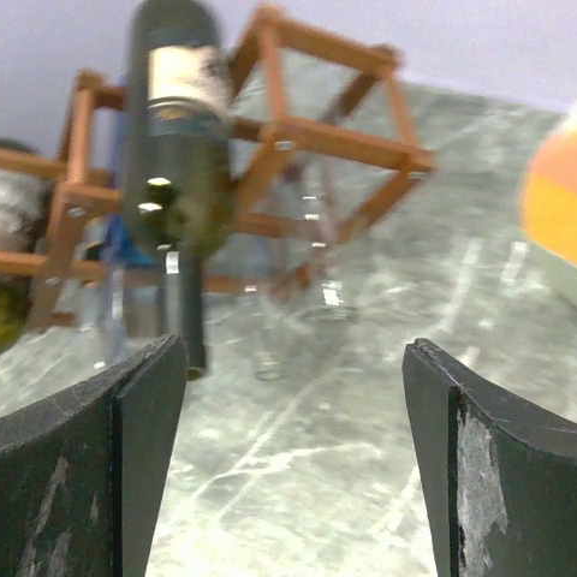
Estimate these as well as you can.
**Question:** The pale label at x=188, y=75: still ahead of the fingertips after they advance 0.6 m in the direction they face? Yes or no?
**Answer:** No

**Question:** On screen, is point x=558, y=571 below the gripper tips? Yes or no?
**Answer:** Yes

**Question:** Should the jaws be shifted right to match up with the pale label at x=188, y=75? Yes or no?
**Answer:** No

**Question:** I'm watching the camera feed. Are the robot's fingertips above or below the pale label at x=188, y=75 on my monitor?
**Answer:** Below

